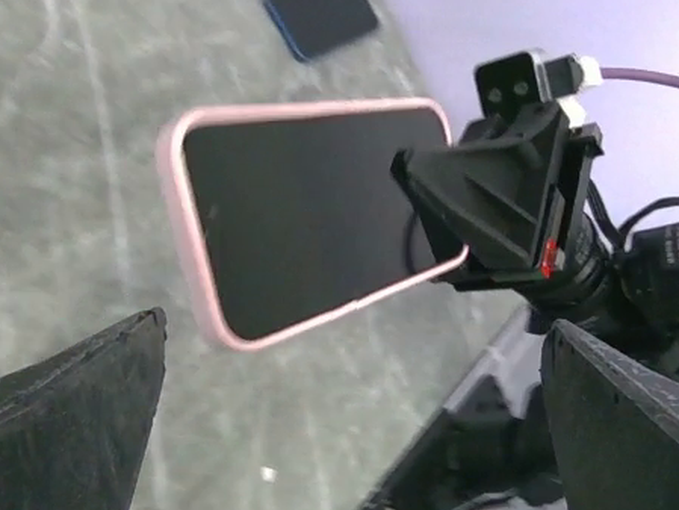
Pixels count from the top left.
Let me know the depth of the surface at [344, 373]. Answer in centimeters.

52.9 cm

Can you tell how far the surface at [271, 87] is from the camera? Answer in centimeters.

56.3 cm

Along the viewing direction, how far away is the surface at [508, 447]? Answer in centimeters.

53.0 cm

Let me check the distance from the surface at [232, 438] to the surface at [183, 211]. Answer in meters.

0.284 m

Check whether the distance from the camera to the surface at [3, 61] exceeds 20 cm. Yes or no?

yes

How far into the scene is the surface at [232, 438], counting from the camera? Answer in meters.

0.440 m

